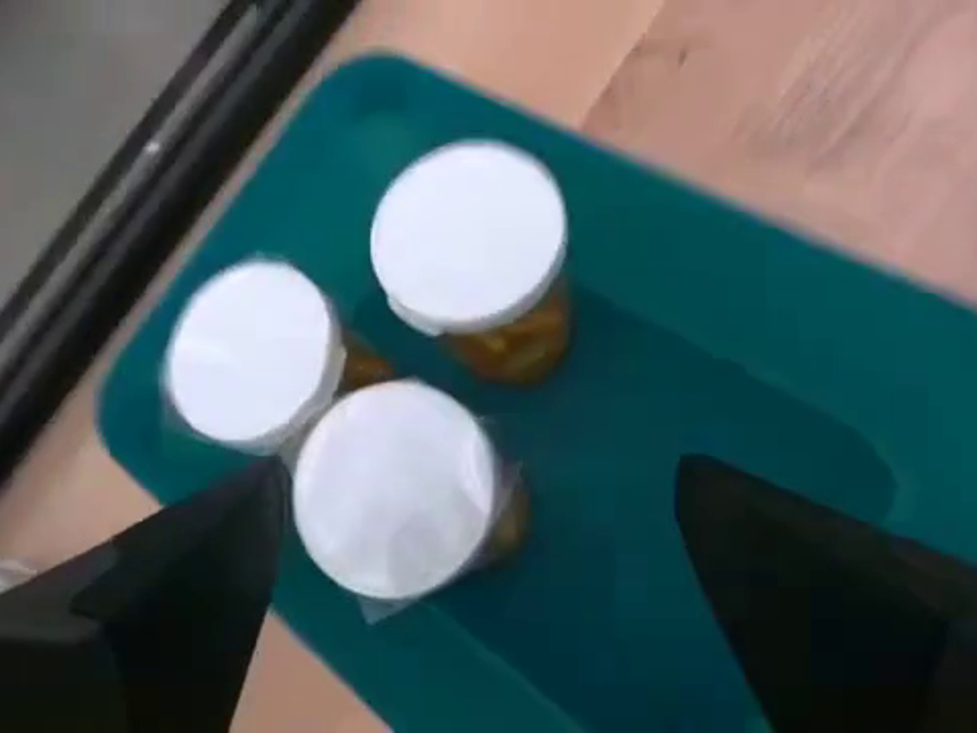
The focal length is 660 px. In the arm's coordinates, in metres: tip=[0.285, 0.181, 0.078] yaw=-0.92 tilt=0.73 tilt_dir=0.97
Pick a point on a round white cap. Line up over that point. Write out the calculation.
Round white cap: at (253, 355)
Spot straight below the gripper: (505, 503)
Offset right in the image ≈ -0.057 m
Offset up in the image ≈ 0.037 m
Image right, in the arm's axes = (cos(yaw), sin(yaw)) = (cos(-0.92), sin(-0.92)) = (0.606, -0.796)
Image up, in the arm's axes = (-sin(yaw), cos(yaw)) = (0.796, 0.606)
Move = offset right × image right + offset up × image up = -0.057 × (0.606, -0.796) + 0.037 × (0.796, 0.606) = (-0.005, 0.068) m
Goal = tip + move = (0.285, 0.181) + (-0.005, 0.068) = (0.280, 0.249) m
Length of the move = √((-0.005)² + 0.068²) = 0.068 m
Lined up before moving (within 0.02 m)? 0.068 ≥ 0.02, so no
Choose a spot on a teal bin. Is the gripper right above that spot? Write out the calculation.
Teal bin: at (766, 357)
Spot straight below the gripper: (505, 503)
Offset right in the image ≈ 0.063 m
Offset up in the image ≈ 0.044 m
Image right, in the arm's axes = (cos(yaw), sin(yaw)) = (cos(-0.92), sin(-0.92)) = (0.606, -0.796)
Image up, in the arm's axes = (-sin(yaw), cos(yaw)) = (0.796, 0.606)
Move = offset right × image right + offset up × image up = 0.063 × (0.606, -0.796) + 0.044 × (0.796, 0.606) = (0.073, -0.023) m
Goal = tip + move = (0.285, 0.181) + (0.073, -0.023) = (0.358, 0.158) m
Length of the move = √(0.073² + (-0.023)²) = 0.077 m
Lined up (within 0.02 m)? 0.077 ≥ 0.02, so no
